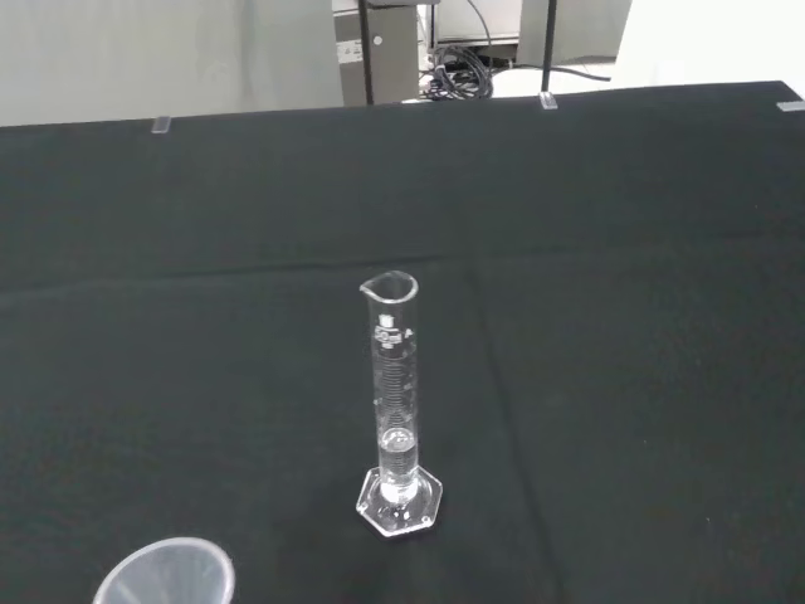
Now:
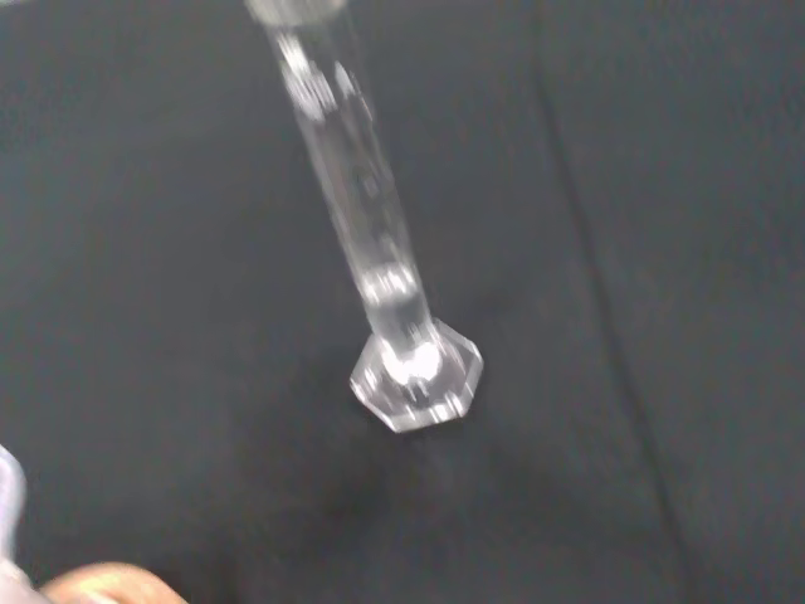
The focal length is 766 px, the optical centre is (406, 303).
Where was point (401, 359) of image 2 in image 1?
[395, 487]
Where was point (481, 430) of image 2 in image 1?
[443, 539]
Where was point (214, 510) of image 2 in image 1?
[259, 588]
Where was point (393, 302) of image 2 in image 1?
[401, 449]
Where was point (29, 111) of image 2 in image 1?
[53, 247]
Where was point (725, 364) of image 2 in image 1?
[596, 502]
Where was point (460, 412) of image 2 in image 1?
[428, 525]
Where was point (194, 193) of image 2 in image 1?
[212, 338]
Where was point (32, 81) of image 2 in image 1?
[50, 218]
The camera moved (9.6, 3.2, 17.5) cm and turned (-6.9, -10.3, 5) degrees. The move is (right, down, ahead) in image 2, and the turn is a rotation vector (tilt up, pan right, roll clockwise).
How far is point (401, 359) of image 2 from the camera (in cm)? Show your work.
Same point in image 1: (395, 487)
Lens distortion: small
Without the rotation = (395, 487) rotated by (6.9, 10.3, -5) degrees = (545, 388)
Disparity in x = 545 - 401 = 144 px
Pixels from centre = 545 - 406 = 139 px
Depth = (focal length · move right - pixels from centre · move ahead) / disparity = (766 · 9.6 - 139 · 17.5) / 144 = (7353.6 - 2432.5) / 144 = 4921.1 / 144 = 34.2 cm
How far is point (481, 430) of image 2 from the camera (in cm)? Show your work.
Same point in image 1: (443, 539)
Lens distortion: small
Without the rotation = (443, 539) rotated by (6.9, 10.3, -5) degrees = (597, 436)
Disparity in x = 597 - 481 = 116 px
Pixels from centre = 597 - 406 = 191 px
Depth = (focal length · move right - pixels from centre · move ahead) / disparity = (766 · 9.6 - 191 · 17.5) / 116 = (7353.6 - 3342.5) / 116 = 4011.1 / 116 = 34.6 cm
